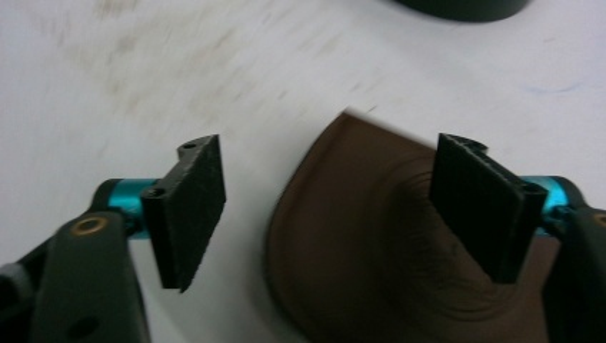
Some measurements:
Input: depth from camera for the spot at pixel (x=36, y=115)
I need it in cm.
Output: 13.2 centimeters, roughly.
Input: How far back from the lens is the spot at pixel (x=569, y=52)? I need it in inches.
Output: Looks like 7.6 inches.
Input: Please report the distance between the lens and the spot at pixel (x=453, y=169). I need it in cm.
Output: The camera is 8.8 centimeters from the spot at pixel (x=453, y=169).
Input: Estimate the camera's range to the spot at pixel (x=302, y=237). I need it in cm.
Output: Approximately 9.2 centimeters.
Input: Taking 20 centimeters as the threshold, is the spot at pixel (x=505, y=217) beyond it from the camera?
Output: No.
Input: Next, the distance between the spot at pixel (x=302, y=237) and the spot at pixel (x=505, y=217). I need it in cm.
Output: The distance is about 5.2 centimeters.
